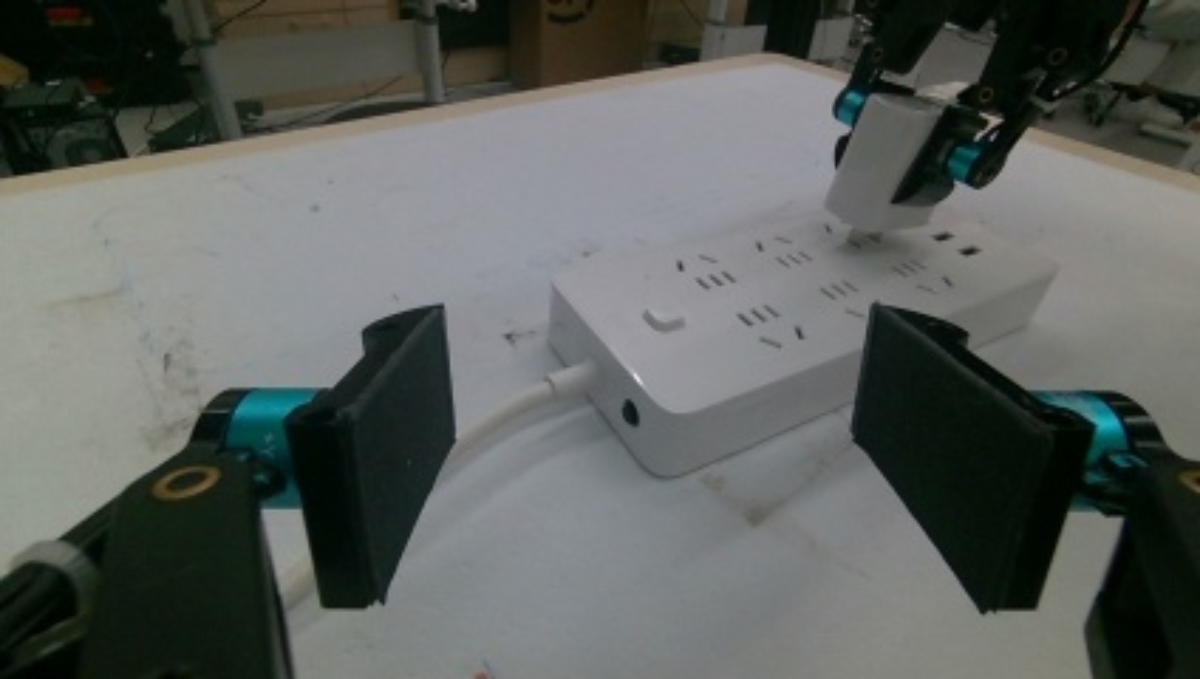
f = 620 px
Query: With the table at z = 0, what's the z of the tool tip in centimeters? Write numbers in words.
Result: eight centimetres
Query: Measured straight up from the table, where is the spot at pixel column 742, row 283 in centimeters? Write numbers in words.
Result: three centimetres
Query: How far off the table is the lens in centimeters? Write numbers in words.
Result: sixteen centimetres
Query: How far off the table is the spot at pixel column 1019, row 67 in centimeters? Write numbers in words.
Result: eleven centimetres
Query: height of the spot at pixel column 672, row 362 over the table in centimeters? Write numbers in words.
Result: three centimetres
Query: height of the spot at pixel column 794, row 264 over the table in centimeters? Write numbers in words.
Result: three centimetres
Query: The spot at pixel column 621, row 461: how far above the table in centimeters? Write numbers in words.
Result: zero centimetres
